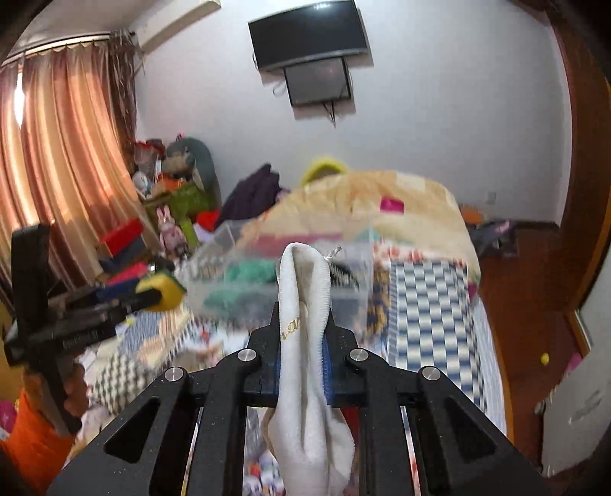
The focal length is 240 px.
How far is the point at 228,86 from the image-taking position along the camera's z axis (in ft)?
4.524

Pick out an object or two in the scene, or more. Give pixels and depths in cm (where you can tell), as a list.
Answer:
- white fluffy towel (305, 305)
- sponge (165, 290): 19.8 cm

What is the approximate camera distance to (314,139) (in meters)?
1.488

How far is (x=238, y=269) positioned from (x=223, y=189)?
171.8 cm

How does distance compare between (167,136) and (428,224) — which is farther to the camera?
(167,136)

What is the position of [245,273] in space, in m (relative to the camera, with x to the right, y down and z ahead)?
(-0.080, 0.031, 0.348)

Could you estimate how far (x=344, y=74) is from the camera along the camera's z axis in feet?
3.674

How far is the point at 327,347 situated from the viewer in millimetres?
87

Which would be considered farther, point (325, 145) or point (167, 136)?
point (167, 136)

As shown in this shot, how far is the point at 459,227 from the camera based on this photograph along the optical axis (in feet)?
2.061

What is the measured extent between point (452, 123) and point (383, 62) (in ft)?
1.958

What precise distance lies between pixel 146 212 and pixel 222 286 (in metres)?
1.819

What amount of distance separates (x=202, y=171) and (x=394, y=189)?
146.1cm

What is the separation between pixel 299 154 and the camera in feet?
5.173

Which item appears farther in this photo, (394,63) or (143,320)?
(394,63)

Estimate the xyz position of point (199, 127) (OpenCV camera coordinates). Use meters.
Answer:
(-0.809, -1.026, 1.612)

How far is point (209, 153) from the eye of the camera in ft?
5.460

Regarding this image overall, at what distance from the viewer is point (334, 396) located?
0.214ft
